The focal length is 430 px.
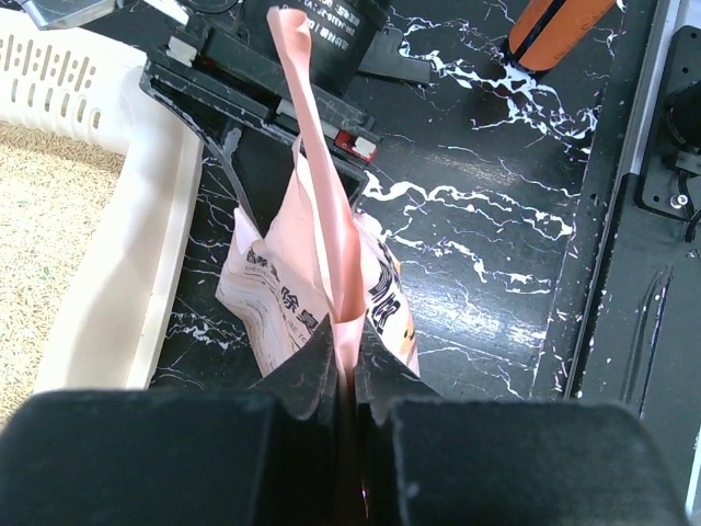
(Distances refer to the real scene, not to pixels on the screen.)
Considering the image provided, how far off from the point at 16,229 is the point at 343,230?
14.45 inches

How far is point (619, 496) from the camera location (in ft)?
0.10

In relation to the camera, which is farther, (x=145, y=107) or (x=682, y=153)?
(x=682, y=153)

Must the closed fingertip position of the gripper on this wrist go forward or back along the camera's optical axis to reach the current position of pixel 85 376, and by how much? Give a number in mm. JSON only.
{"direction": "forward", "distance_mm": 99}

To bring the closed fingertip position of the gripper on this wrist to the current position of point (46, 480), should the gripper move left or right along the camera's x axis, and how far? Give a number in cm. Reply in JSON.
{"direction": "left", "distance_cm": 2.0}

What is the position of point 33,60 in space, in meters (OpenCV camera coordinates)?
(-0.221, -0.143, 0.294)

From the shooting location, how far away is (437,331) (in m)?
0.39

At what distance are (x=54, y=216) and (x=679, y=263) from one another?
0.58 meters

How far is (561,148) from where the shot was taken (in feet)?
1.38

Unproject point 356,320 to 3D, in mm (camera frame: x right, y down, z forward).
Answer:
(1, 15, 118)

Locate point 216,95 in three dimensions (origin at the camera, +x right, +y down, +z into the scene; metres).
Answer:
(-0.052, -0.066, 0.164)

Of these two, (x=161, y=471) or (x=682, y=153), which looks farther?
(x=682, y=153)

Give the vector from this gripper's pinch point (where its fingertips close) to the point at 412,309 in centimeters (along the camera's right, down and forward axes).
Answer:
(5.7, 2.0, 24.4)

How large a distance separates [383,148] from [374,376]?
348 millimetres

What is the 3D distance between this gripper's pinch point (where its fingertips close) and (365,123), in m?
0.09

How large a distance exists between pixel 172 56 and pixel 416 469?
166mm

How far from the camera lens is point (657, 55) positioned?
1.432 ft

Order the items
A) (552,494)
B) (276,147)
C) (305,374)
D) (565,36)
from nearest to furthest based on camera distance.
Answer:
(552,494) → (305,374) → (276,147) → (565,36)

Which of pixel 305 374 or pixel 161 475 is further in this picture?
pixel 305 374

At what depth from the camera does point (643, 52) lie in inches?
17.66

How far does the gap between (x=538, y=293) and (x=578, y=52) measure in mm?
254

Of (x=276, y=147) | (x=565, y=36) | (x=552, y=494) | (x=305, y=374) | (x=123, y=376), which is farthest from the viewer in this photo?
(x=565, y=36)

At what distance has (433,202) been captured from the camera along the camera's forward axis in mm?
406

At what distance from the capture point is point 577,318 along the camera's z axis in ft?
1.35

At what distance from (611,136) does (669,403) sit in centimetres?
26.8

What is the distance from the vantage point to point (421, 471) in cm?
3.1

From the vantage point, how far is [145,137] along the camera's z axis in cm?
28.3
